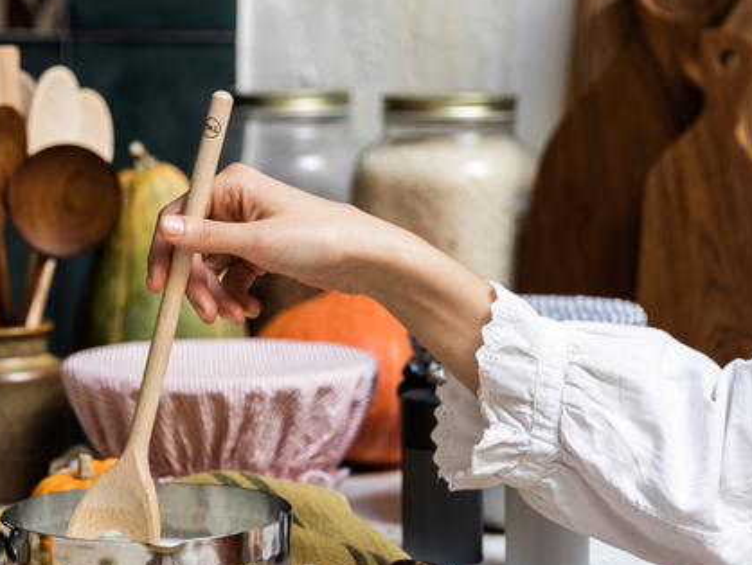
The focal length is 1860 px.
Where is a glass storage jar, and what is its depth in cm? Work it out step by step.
Position in the image: (294, 161)
Opposite edges: (258, 331), (303, 89)
Span in pixels = sqrt((303 - 258)**2 + (331 - 89)**2) = 246 px
Physical span ~ 23.4 cm
Distance from the camera = focal length * physical span / span in pixels = 1860 * 23.4 / 246 = 176.9 cm
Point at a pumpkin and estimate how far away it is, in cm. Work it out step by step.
Position in the image: (126, 263)
Opposite edges: (126, 339), (143, 144)
Span in pixels = sqrt((143 - 126)**2 + (339 - 144)**2) = 196 px
Physical span ~ 16.8 cm
Distance from the camera = focal length * physical span / span in pixels = 1860 * 16.8 / 196 = 159.4 cm
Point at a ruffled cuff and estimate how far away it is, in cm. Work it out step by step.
Position in the image: (504, 402)
Opposite edges: (475, 488), (535, 312)
Span in pixels = sqrt((535 - 475)**2 + (488 - 312)**2) = 186 px
Physical span ~ 11.9 cm
Distance from the camera = focal length * physical span / span in pixels = 1860 * 11.9 / 186 = 119.0 cm
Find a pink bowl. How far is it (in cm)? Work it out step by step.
Position in the image: (229, 403)
Opposite edges: (71, 400), (366, 411)
Span in pixels = sqrt((366 - 71)**2 + (411 - 400)**2) = 295 px
Physical span ~ 22.3 cm
Distance from the camera = focal length * physical span / span in pixels = 1860 * 22.3 / 295 = 140.6 cm
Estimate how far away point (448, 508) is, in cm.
131.1
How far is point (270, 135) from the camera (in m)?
1.760
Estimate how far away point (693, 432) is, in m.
1.190
